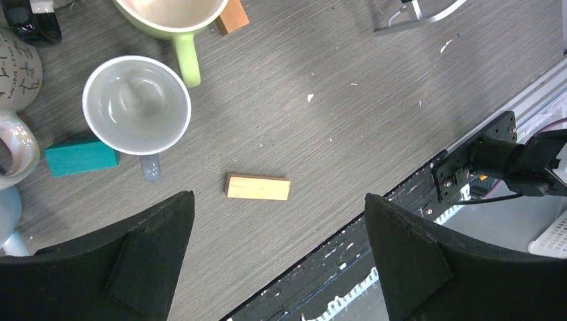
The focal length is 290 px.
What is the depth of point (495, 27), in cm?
44.9
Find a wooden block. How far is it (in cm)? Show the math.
Pixel: (259, 187)
Endpoints: (225, 185), (289, 188)
Size in the image = √((289 − 225)² + (188 − 185)²) = 64 px
Actual size ≈ 7.7 cm
Depth = focal length × actual size / size in the image = 290 × 7.7 / 64 = 34.9 cm
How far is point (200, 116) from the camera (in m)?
0.302
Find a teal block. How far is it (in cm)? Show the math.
Pixel: (81, 157)
Endpoints: (79, 142), (84, 171)
Size in the image = √((84 − 79)² + (171 − 142)²) = 29 px
Actual size ≈ 2.6 cm
Depth = focal length × actual size / size in the image = 290 × 2.6 / 29 = 26.0 cm
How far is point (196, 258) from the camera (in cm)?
33.9
